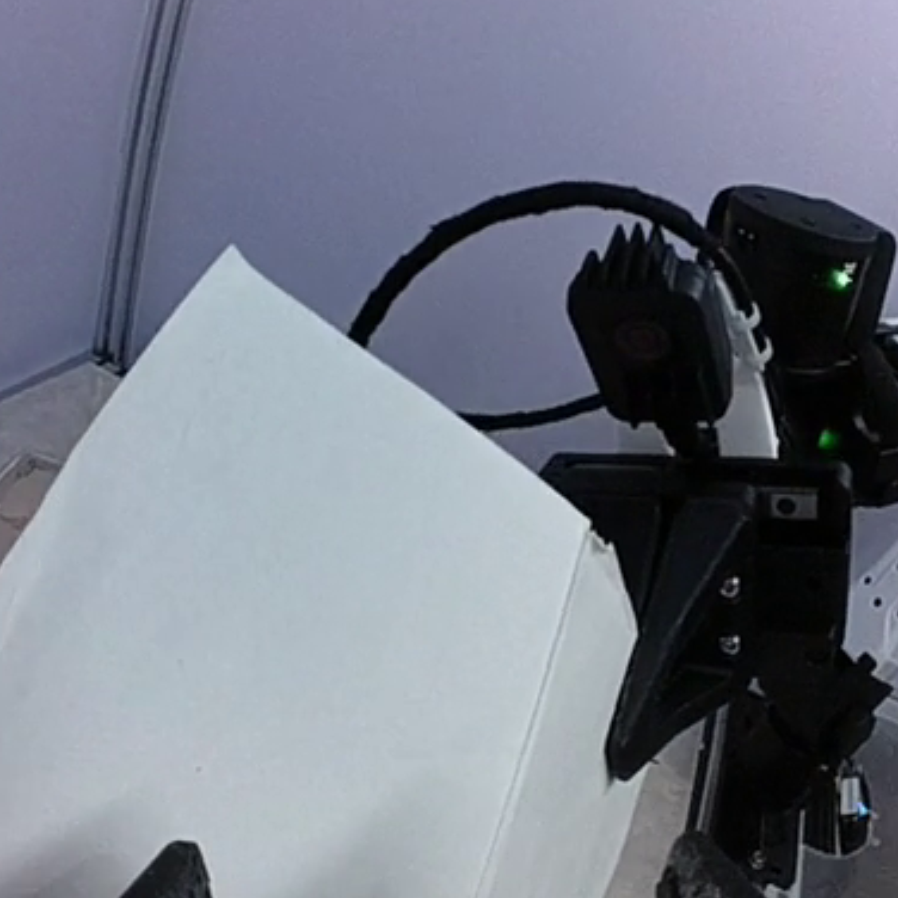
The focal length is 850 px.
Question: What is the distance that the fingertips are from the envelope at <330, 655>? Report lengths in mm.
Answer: Close to 57 mm.

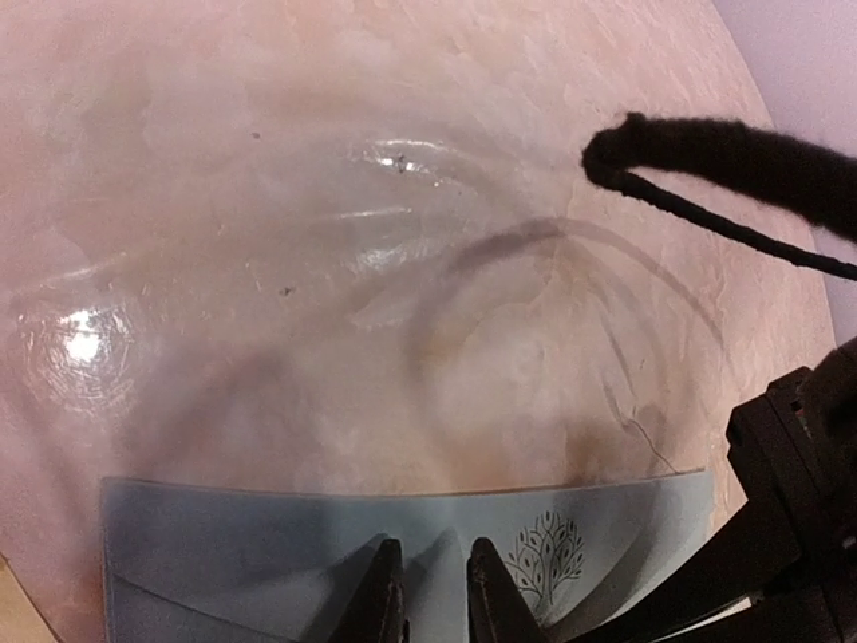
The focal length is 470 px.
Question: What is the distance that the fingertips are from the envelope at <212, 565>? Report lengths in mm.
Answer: Close to 47 mm.

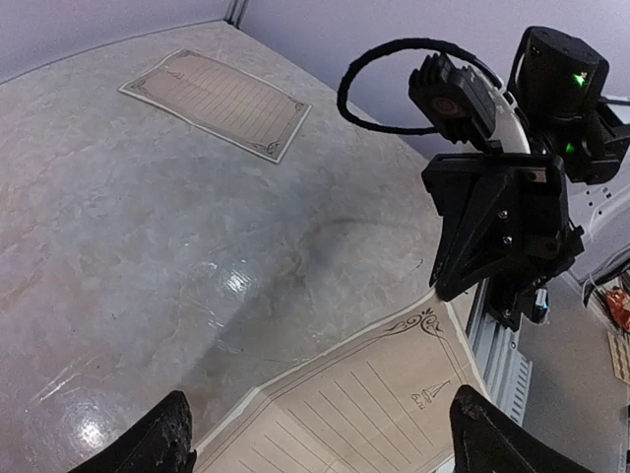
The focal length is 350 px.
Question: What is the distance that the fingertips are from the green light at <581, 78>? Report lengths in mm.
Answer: Close to 256 mm.

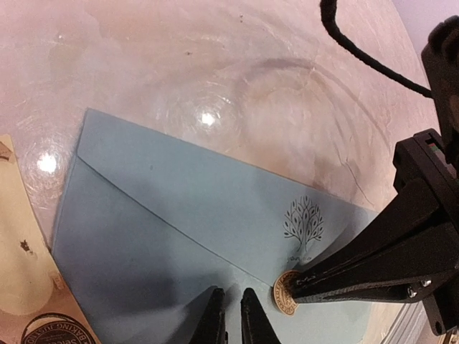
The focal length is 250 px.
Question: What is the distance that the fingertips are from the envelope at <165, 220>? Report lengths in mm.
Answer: Close to 42 mm.

